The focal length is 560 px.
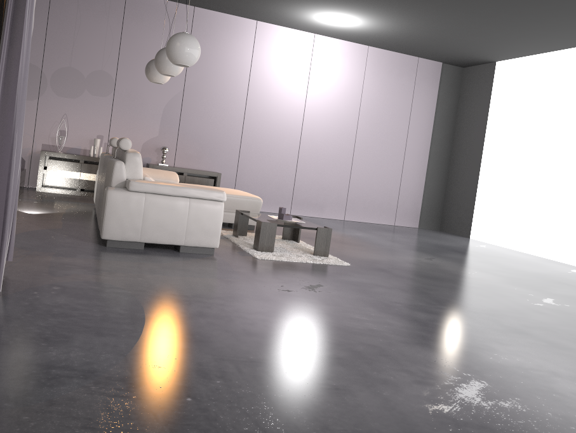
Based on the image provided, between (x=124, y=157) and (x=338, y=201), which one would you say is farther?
(x=338, y=201)

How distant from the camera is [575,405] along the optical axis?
2.35 meters

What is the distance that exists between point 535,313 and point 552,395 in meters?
1.80

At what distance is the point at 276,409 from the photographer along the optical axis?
1926 millimetres

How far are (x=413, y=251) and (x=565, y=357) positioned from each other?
3697 millimetres

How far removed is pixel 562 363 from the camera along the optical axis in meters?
2.94

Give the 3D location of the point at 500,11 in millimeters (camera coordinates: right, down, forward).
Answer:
(2563, -2477, 6692)

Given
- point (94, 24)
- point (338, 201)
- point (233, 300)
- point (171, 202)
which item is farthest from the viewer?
point (338, 201)

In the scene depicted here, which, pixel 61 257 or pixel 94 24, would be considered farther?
pixel 94 24

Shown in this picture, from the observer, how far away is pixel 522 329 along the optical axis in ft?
11.7

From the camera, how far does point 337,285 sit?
13.5ft

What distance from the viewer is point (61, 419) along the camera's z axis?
1.66 m

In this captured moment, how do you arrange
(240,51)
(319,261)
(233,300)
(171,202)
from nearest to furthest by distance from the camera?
1. (233,300)
2. (171,202)
3. (319,261)
4. (240,51)

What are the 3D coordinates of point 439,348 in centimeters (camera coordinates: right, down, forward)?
(77, 67, 290)

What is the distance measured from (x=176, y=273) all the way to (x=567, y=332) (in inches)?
100

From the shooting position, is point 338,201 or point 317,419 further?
point 338,201

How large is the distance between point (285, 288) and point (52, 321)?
1.65 metres

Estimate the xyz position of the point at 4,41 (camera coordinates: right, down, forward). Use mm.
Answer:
(-1311, -808, 2556)

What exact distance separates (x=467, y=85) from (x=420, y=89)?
887 millimetres

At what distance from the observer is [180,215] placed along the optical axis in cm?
447

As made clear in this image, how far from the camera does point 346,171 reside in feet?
31.5

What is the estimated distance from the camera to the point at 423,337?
10.0ft

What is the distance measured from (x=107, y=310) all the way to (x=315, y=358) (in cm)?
105
